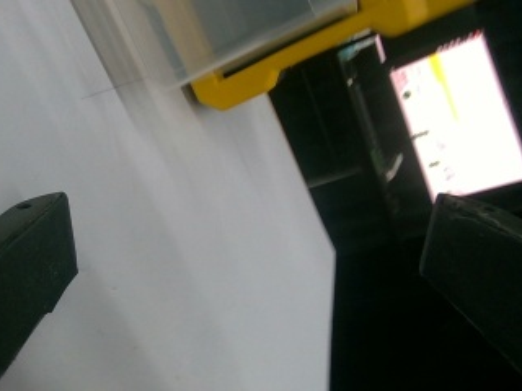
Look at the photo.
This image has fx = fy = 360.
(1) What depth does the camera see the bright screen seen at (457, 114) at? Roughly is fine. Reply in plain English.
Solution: Seen from the camera, the bright screen seen at (457, 114) lies at a depth of 147 centimeters.
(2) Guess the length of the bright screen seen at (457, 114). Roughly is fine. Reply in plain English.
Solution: The physical length of the bright screen seen at (457, 114) comes to roughly 62 centimeters.
